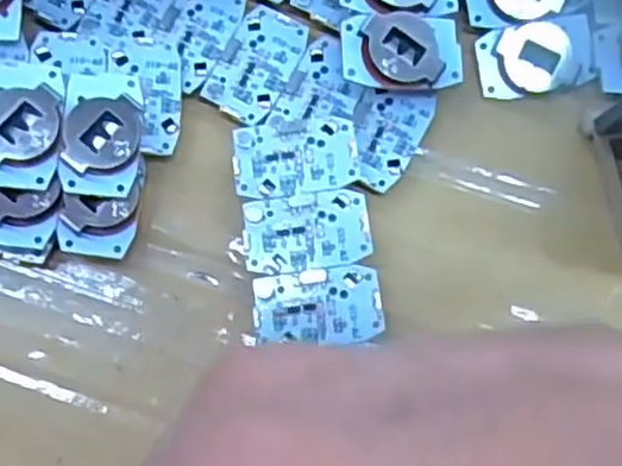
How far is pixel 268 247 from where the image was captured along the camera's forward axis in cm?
18.0

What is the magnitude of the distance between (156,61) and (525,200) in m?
0.098

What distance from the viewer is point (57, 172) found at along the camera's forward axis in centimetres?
17.8

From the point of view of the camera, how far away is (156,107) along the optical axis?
0.188 metres

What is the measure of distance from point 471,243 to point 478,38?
52mm

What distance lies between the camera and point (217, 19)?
0.647ft

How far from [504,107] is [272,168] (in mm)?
62

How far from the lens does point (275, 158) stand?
184mm

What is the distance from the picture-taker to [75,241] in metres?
0.180

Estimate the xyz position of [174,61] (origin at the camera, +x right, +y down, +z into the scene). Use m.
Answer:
(-0.034, -0.043, 0.192)

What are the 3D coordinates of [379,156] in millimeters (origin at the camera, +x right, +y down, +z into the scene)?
(17, -19, 189)

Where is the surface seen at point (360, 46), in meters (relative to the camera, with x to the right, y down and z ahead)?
(0.012, -0.044, 0.183)

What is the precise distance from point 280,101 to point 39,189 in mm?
61

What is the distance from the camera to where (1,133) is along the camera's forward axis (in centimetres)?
17.4

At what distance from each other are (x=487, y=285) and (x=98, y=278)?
0.094 m

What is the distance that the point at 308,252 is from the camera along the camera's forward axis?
18.1 cm

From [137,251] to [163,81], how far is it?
4.2 cm

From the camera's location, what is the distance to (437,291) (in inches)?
7.29
